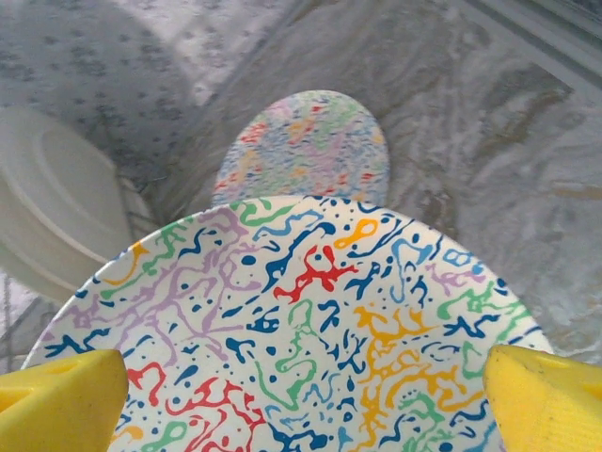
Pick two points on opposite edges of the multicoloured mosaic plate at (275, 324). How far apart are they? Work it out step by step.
Physical size ~ 20.6 cm
Edge pixels: (51, 324), (535, 324)
Apparent size = 535 - 51 = 484 px
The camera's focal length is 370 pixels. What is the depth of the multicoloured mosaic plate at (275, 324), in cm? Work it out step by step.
Depth = focal length * physical size / apparent size = 370 * 20.6 / 484 = 15.7 cm
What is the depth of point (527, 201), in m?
0.305
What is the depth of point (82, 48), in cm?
48.0
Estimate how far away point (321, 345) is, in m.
0.164
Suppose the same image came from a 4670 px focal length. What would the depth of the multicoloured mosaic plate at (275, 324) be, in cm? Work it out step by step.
Depth = focal length * physical size / apparent size = 4670 * 20.6 / 484 = 198.8 cm
